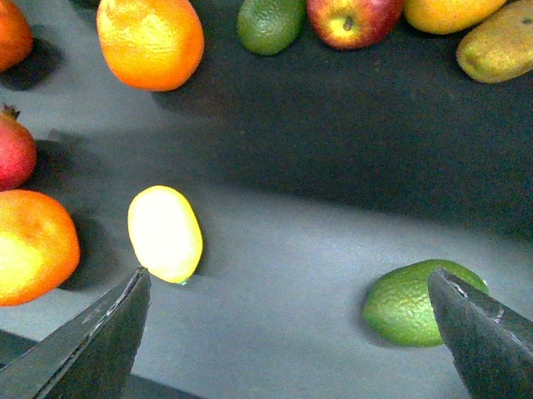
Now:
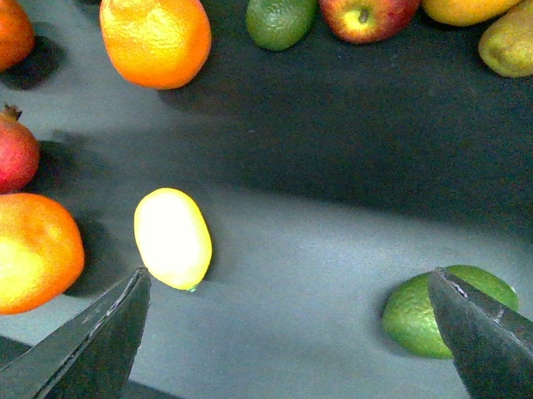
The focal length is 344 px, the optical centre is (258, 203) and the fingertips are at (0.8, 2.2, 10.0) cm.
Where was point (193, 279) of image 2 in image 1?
[184, 272]
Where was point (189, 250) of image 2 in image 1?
[181, 245]
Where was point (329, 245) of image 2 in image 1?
[314, 241]
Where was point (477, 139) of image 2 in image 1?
[454, 142]
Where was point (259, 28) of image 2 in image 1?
[249, 34]
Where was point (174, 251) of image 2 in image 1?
[166, 245]
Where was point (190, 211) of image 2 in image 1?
[182, 208]
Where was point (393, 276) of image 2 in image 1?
[374, 270]
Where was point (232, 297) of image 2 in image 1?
[221, 291]
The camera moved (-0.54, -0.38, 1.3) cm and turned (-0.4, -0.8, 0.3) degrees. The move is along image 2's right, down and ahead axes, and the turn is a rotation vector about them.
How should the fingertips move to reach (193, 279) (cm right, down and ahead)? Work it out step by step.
Same point in image 1: (184, 272)
Lens distortion: small
Without the rotation = (184, 272) rotated by (0.4, 0.8, -0.3) degrees = (189, 270)
Shift in y = 270 - 279 = -9 px, too small to triangulate
Depth ~ 25.5 cm
Right of the camera = (x - centre x) * depth / focal length = (193 - 258) * 25.5 / 344 = -4.8 cm
Down from the camera = (y - centre y) * depth / focal length = (279 - 203) * 25.5 / 344 = 5.6 cm
From the fingertips = (right, down, depth) - fingertips = (-4.8, 5.6, 25.5) - (0.8, 2.2, 10.0) = (-5.6, 3.4, 15.5) cm
Is that point where the fingertips would close? no
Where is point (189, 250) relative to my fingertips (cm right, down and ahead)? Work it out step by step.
Same point in image 1: (181, 245)
Lens distortion: small
Without the rotation = (181, 245) rotated by (0.4, 0.8, -0.3) degrees = (186, 243)
Shift in y = 243 - 250 = -7 px, too small to triangulate
Depth ~ 24.9 cm
Right of the camera = (x - centre x) * depth / focal length = (189 - 258) * 24.9 / 344 = -5.0 cm
Down from the camera = (y - centre y) * depth / focal length = (250 - 203) * 24.9 / 344 = 3.4 cm
From the fingertips = (right, down, depth) - fingertips = (-5.0, 3.4, 24.9) - (0.8, 2.2, 10.0) = (-5.8, 1.2, 14.9) cm
Is that point where the fingertips would close? no
